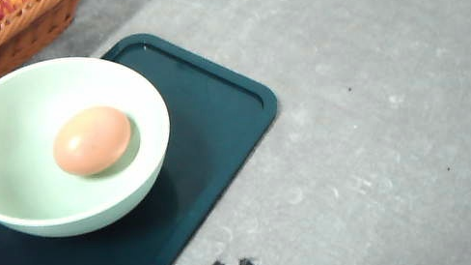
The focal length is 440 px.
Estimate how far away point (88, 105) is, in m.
0.33
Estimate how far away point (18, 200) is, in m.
0.30
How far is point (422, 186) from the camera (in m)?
0.34
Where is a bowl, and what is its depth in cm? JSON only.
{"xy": [5, 171], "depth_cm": 30.4}
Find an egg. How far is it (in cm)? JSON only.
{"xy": [93, 139], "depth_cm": 30.1}
